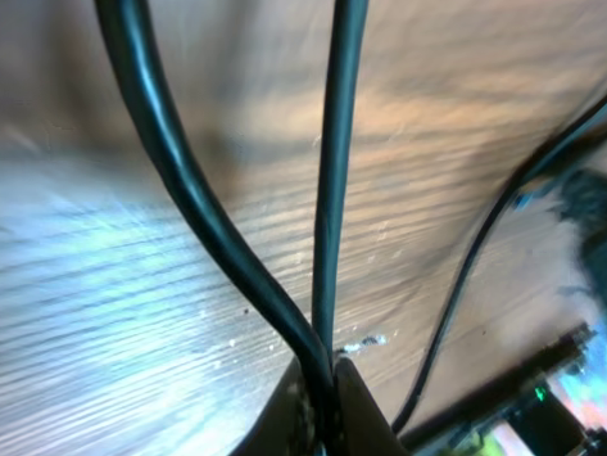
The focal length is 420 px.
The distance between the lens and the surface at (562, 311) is 38 centimetres.
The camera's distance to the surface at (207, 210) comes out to 7 centimetres.
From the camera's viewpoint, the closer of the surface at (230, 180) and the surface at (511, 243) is the surface at (230, 180).
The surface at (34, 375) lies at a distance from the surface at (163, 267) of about 4 centimetres.
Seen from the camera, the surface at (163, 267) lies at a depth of 10 centimetres.
